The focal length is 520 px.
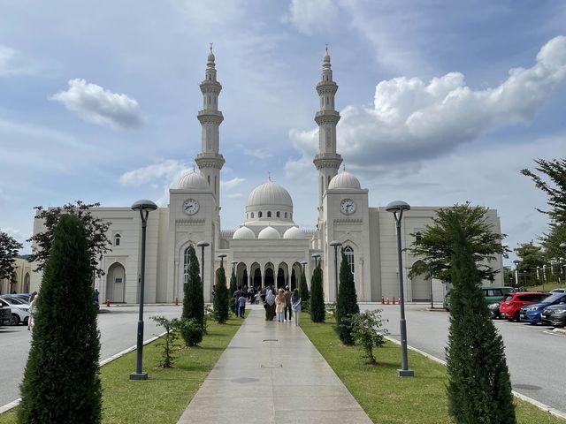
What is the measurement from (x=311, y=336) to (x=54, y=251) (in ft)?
40.8

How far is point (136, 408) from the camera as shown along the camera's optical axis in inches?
288

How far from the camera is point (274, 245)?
2154 inches

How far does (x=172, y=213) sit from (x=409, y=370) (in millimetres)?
43711

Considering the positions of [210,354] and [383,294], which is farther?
[383,294]

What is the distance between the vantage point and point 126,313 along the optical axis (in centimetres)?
3184

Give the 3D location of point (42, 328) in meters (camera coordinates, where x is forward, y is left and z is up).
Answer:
(5.06, 2.34, -1.13)

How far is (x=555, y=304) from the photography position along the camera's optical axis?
21.3m

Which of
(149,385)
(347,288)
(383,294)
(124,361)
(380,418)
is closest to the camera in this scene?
(380,418)

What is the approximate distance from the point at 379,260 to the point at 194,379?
142 feet

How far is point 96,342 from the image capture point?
526 centimetres

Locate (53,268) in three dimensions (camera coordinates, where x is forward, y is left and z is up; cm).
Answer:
(526, 233, -58)

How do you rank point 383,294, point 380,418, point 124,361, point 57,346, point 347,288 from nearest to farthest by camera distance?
point 57,346, point 380,418, point 124,361, point 347,288, point 383,294

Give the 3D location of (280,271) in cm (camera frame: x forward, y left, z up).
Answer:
(6169, 26, -710)

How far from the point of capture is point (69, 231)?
5.45 m

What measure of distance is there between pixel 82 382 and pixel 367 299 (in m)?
46.2

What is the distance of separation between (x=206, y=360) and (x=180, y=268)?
39689mm

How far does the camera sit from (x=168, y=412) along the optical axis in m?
7.03

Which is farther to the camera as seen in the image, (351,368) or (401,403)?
(351,368)

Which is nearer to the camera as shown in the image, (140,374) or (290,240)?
(140,374)

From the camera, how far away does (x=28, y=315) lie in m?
22.7

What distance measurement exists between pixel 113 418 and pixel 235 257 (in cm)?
4751

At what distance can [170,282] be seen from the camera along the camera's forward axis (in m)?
49.8
